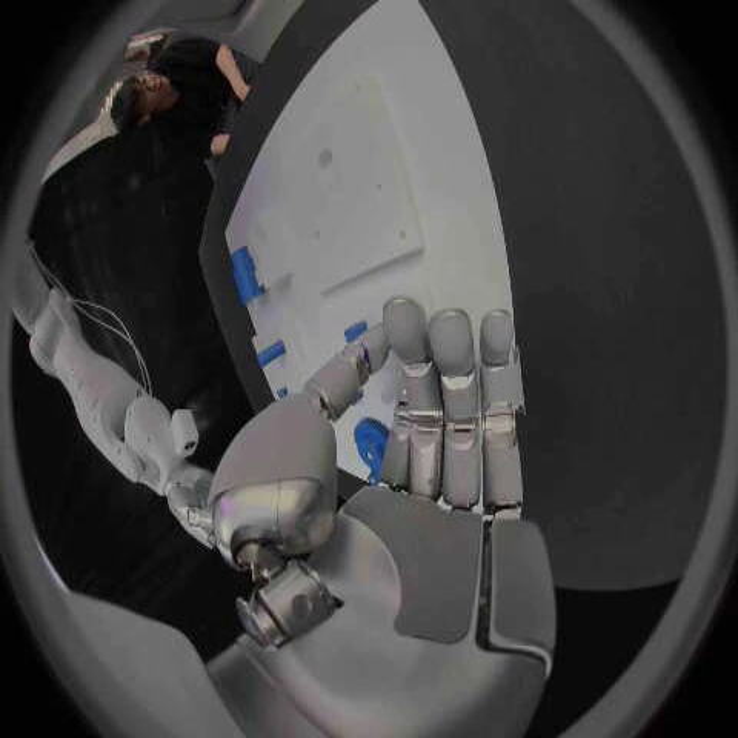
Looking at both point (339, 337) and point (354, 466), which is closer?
point (339, 337)

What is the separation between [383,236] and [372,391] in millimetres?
118

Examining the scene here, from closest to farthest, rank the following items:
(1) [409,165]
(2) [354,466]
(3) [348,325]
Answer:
(1) [409,165], (3) [348,325], (2) [354,466]

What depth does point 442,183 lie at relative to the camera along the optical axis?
0.10 meters

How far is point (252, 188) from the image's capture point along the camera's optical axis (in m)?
0.21

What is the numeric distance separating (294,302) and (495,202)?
0.21 metres

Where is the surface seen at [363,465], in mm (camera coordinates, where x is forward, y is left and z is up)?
(280, 9, -104)

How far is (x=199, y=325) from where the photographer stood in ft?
1.71

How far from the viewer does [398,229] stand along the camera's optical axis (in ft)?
0.40

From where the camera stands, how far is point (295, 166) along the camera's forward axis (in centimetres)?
15.0

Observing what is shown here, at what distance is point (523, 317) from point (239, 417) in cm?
72.1

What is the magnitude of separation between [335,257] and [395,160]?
0.253 ft

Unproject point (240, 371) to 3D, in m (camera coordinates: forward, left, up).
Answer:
(0.512, 0.353, -0.001)

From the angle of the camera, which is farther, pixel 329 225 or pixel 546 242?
pixel 329 225

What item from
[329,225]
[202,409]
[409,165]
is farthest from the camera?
[202,409]

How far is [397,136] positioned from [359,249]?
71 mm

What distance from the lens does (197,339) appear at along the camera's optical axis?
0.51 meters

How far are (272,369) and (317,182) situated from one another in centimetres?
23.5

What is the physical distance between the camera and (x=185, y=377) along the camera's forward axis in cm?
48.4

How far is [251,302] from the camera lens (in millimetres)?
308

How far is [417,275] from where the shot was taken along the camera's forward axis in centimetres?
13.4

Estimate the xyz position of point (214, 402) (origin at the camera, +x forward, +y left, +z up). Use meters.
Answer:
(0.541, 0.476, -0.076)

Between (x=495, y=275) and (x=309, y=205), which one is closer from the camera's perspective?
(x=495, y=275)
